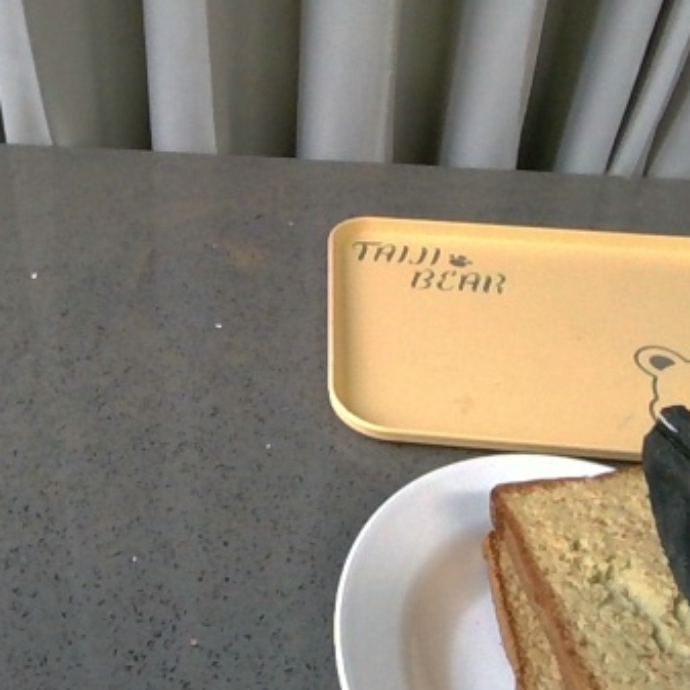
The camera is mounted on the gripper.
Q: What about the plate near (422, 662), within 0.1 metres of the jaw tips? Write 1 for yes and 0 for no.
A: 0
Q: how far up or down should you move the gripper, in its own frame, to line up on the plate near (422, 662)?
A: 0.238 metres down
